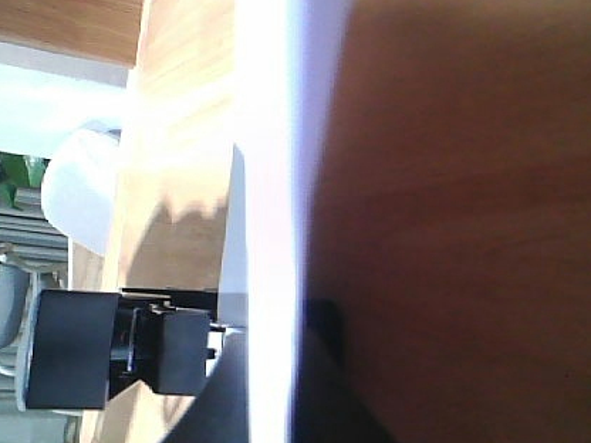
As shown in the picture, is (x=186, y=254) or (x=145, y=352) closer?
(x=145, y=352)

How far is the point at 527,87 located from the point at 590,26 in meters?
0.02

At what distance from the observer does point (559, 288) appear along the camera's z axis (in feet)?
0.49

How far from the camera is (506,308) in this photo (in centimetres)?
16.3

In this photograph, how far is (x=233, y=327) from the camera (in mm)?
174

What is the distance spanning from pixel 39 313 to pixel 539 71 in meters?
0.14

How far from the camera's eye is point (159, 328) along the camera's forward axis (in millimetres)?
212

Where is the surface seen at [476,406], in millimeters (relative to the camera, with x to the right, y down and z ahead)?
(42, 43, 168)

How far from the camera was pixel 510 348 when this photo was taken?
0.16 metres

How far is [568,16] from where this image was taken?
0.15 metres

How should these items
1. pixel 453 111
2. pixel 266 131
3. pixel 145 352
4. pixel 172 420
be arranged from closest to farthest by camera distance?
pixel 266 131 → pixel 453 111 → pixel 145 352 → pixel 172 420

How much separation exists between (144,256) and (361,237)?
0.23 meters

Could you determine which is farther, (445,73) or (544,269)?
(445,73)

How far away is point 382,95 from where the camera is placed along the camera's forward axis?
21.3cm

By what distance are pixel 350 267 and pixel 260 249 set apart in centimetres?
14.4

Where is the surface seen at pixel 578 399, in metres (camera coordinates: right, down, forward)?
(0.056, 0.035, 0.144)

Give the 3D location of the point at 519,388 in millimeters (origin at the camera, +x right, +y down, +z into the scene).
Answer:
(49, 36, 158)

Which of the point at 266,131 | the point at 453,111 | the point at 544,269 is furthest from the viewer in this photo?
the point at 453,111

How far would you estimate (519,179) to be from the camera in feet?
0.54

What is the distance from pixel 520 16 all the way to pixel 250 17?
0.21m

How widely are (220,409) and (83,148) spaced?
675 millimetres

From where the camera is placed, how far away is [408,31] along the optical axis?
0.670 feet

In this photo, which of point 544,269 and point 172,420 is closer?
point 544,269
